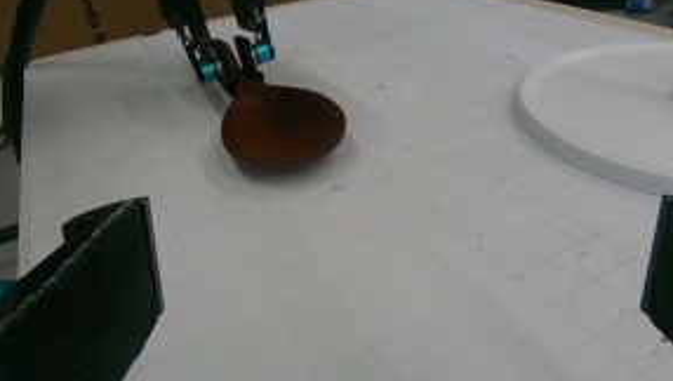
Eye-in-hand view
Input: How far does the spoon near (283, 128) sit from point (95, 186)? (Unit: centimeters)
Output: About 12.2 centimeters, straight-line.
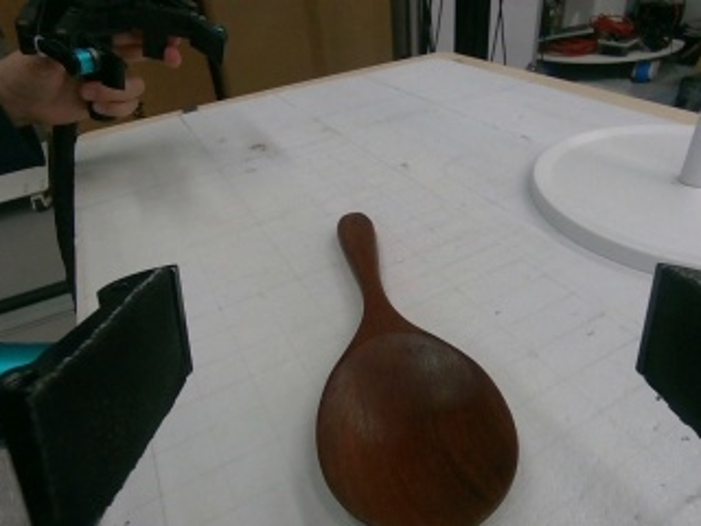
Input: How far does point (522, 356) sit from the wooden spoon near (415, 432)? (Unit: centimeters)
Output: About 7.2 centimeters, straight-line.
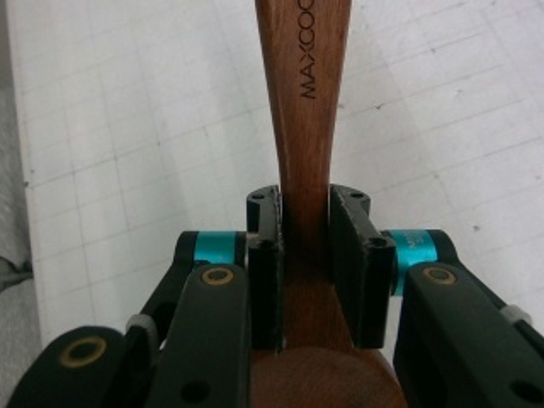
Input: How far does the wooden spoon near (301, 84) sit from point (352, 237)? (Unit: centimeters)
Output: About 3.5 centimeters, straight-line.
